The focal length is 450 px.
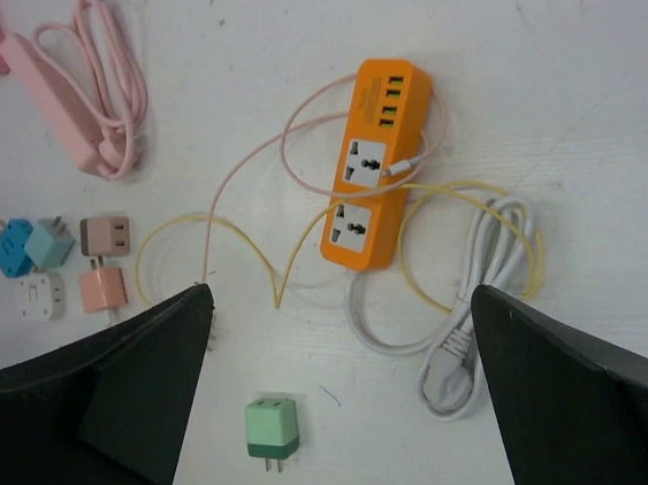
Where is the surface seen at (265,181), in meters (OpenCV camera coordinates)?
(-0.054, -0.057, 0.421)

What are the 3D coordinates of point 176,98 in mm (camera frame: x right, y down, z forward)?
(-150, -147, 467)

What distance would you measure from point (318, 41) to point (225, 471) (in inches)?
16.35

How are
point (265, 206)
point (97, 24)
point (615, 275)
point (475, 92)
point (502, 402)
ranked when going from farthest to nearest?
point (97, 24) > point (265, 206) > point (475, 92) > point (615, 275) > point (502, 402)

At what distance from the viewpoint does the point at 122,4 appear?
0.499 metres

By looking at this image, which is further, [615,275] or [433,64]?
[433,64]

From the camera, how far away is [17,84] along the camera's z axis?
1.898ft

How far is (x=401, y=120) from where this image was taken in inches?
12.72

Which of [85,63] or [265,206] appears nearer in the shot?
[265,206]

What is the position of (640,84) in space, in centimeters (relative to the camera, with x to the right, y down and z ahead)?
(21.2, -10.6, 29.0)

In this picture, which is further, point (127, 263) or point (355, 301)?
point (127, 263)

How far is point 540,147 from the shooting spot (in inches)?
12.54

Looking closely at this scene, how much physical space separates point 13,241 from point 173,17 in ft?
1.093

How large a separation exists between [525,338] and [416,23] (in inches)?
12.73

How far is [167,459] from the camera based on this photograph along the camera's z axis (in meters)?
0.116

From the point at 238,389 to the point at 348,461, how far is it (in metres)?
0.124

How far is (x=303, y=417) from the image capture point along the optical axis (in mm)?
408

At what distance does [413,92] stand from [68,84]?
396 mm

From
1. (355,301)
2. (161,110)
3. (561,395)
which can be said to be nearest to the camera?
(561,395)

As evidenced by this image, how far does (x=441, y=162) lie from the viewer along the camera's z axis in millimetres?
350

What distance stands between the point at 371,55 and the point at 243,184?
0.164 metres

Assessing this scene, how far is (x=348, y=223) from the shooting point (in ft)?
1.143

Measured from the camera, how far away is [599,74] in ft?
0.987
